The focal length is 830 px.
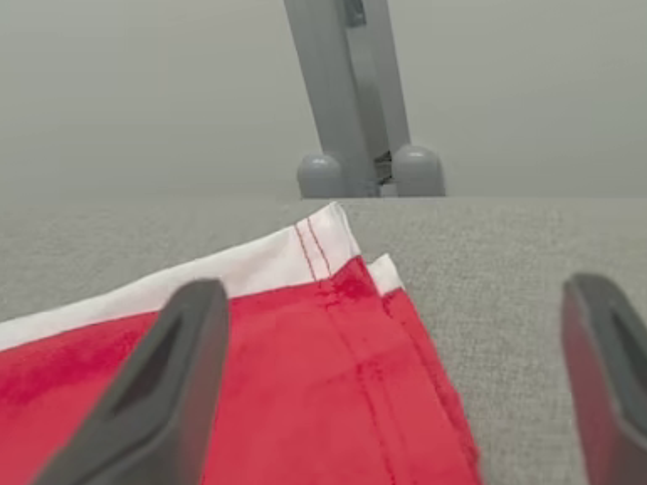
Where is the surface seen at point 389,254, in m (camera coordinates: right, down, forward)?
(0.023, 0.004, 0.297)

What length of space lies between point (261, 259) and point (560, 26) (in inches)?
13.97

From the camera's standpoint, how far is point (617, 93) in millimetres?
550

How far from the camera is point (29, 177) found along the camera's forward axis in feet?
2.523

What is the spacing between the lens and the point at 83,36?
658mm

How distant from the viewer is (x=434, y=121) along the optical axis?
61.6 cm

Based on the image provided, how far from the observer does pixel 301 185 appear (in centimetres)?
67.5

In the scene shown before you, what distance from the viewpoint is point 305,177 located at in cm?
66.7

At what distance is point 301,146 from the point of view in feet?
2.158

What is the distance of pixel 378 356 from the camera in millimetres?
216

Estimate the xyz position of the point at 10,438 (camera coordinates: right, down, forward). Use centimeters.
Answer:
(-7.9, 5.0, 21.6)

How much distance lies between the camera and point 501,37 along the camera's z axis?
557mm

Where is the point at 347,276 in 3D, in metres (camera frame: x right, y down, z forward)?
(0.007, 0.010, 0.253)
